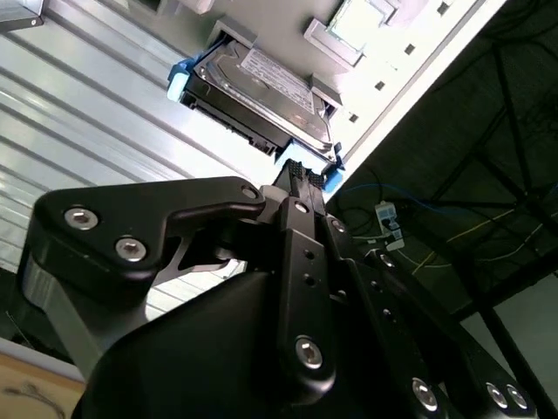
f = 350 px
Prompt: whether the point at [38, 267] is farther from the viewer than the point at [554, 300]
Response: Nope

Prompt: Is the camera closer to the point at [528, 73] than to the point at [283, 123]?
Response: Nope

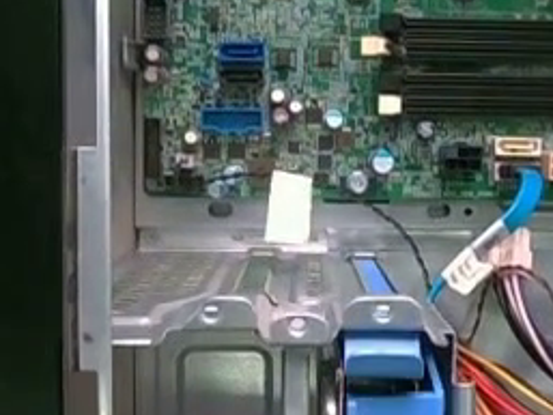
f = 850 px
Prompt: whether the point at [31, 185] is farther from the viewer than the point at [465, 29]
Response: Nope

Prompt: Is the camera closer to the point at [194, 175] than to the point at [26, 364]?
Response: Nope

